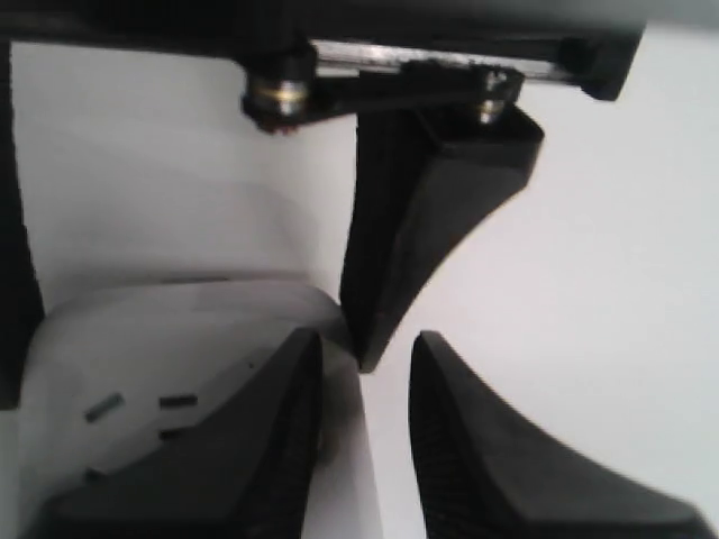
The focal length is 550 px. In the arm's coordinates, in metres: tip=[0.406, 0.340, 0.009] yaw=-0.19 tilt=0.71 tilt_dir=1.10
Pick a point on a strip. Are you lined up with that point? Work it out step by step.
Strip: pixel (178, 401)
Where the gripper would land, going straight down: (365, 402)
Offset right in the picture: about -0.038 m
Offset up in the picture: about 0.000 m
Picture right, in the arm's axes = (cos(yaw), sin(yaw)) = (cos(-0.19), sin(-0.19)) = (0.982, -0.189)
Picture up, in the arm's axes = (-sin(yaw), cos(yaw)) = (0.189, 0.982)
Move = offset right * picture right + offset up * picture up = -0.038 * (0.982, -0.189) + 0.000 * (0.189, 0.982) = (-0.037, 0.007) m
New position = tip + move = (0.406, 0.340) + (-0.037, 0.007) = (0.369, 0.347) m
Length of the move = sqrt((-0.037)^2 + 0.007^2) = 0.038 m
Lined up (within 0.02 m)? 0.038 >= 0.02, so no
